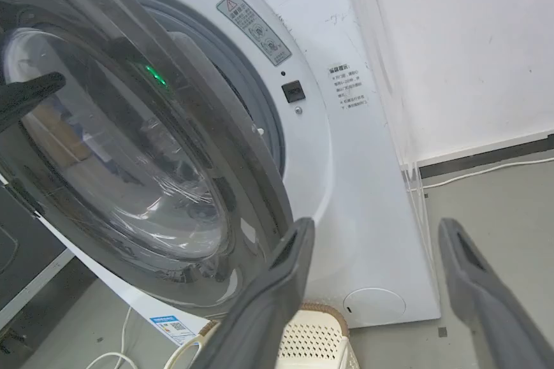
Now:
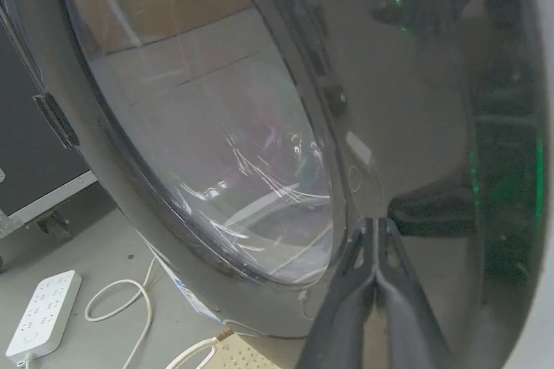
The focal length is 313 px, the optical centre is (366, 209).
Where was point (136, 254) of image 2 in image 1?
[104, 336]
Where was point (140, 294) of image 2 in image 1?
[122, 360]
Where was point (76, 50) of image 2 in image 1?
[32, 139]
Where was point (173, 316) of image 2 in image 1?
[158, 363]
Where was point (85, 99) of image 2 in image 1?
[45, 173]
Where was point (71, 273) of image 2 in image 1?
out of view
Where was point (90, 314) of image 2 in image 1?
out of view
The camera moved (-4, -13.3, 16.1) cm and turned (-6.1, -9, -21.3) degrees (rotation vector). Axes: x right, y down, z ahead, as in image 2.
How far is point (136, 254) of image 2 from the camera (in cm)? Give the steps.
Same point in image 1: (104, 336)
Lens distortion: too large to triangulate
Estimated depth ≈ 87.3 cm
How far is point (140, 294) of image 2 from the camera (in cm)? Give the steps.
Same point in image 1: (122, 360)
Lens distortion: too large to triangulate
Estimated depth ≈ 74.8 cm
